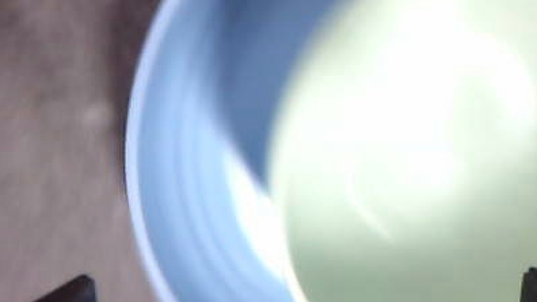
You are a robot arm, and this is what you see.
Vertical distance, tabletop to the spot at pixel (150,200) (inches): 0.8
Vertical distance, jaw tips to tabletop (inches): 3.9
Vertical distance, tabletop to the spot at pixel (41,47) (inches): 0.0
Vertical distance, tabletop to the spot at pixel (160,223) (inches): 0.7
